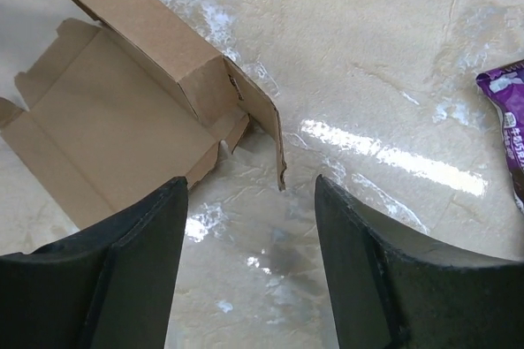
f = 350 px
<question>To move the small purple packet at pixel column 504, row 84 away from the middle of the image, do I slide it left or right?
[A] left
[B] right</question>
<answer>[B] right</answer>
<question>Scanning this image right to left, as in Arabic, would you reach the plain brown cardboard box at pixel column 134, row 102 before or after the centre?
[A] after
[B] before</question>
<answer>[A] after</answer>
